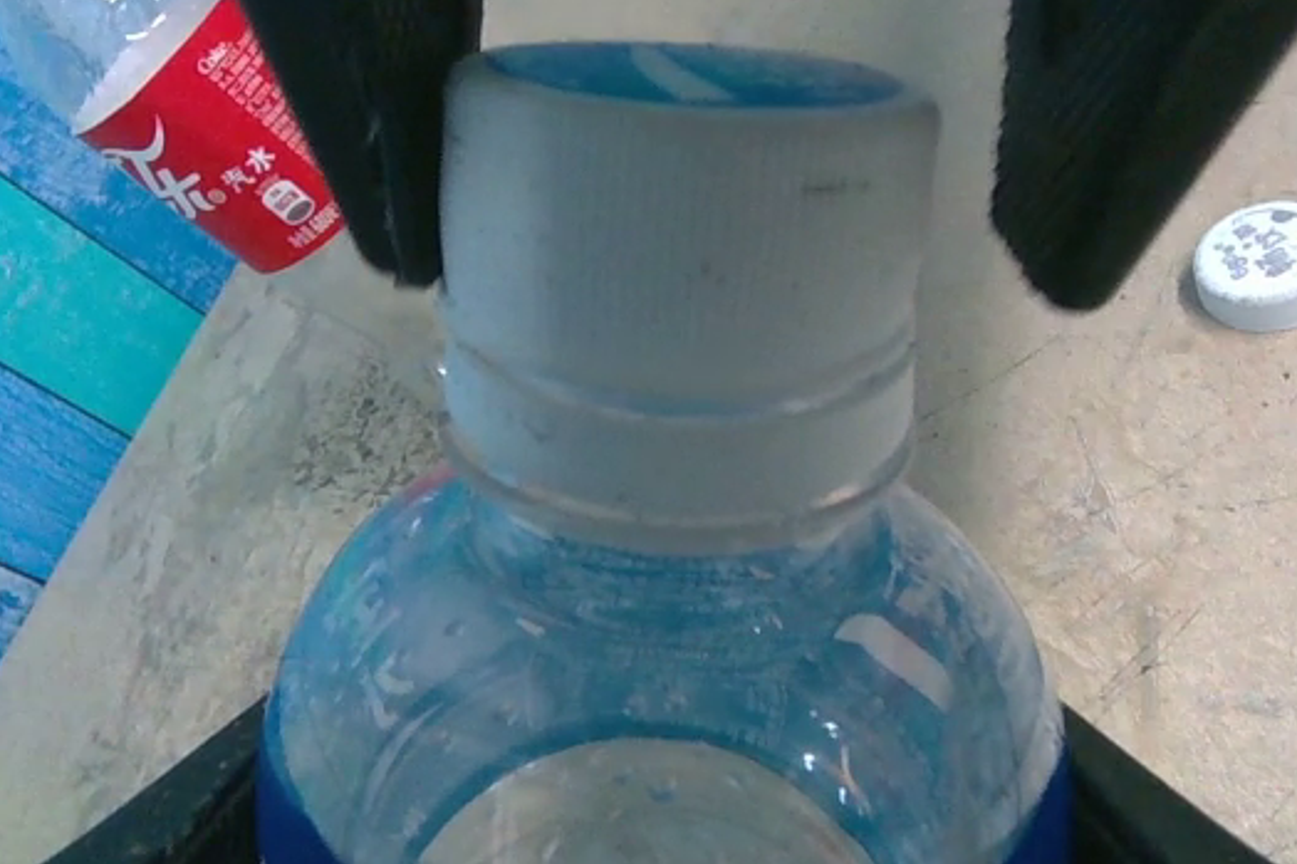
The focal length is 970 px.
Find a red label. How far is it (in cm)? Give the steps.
Location: (209, 134)
Edge pixels: (161, 69), (327, 239)
Size in pixels = √((327 − 161)² + (239 − 69)²) = 238 px
True size ≈ 6.2 cm
Depth = focal length × true size / size in pixels = 970 × 6.2 / 238 = 25.3 cm
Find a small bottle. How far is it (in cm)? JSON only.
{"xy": [659, 684], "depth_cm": 6.6}
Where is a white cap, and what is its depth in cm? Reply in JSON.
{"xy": [1271, 268], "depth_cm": 21.3}
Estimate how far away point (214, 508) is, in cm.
46.2
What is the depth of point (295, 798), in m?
0.07
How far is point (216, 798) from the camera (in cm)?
7.0
